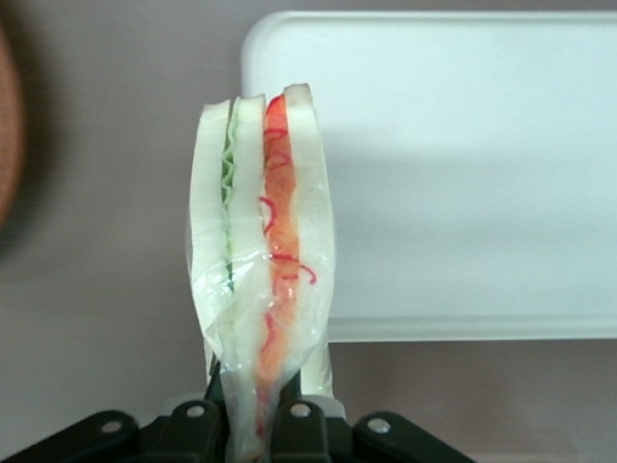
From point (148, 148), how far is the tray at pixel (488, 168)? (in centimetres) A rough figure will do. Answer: about 27 centimetres
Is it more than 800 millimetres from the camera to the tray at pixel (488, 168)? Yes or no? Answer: no
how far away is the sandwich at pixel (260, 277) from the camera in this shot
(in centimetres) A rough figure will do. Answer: about 14 centimetres
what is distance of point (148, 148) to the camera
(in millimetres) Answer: about 362 millimetres
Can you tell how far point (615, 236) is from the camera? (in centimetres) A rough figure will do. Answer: about 40 centimetres
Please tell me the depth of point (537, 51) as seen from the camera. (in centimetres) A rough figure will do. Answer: about 35 centimetres
